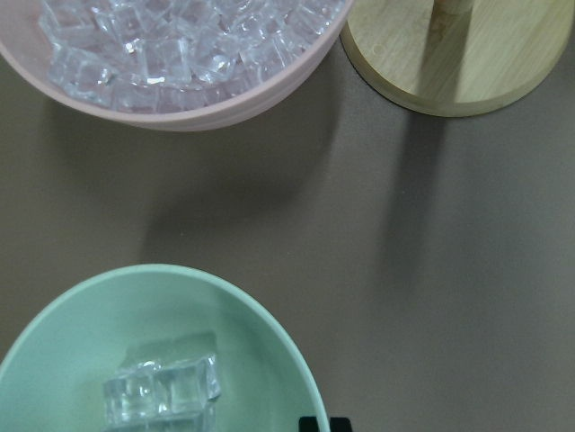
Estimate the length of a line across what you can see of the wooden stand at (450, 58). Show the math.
Real size ≈ 13.1 cm
Opposite edges: (349, 58), (558, 58)
Size in the image = 558 - 349 = 209 px
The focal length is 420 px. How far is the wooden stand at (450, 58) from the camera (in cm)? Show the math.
Depth = focal length × real size / size in the image = 420 × 13.1 / 209 = 26.3 cm
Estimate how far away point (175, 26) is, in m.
0.247
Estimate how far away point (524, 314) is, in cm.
25.7
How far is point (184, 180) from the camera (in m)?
0.284
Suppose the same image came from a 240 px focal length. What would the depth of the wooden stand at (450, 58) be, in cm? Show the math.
Depth = focal length × real size / size in the image = 240 × 13.1 / 209 = 15.0 cm
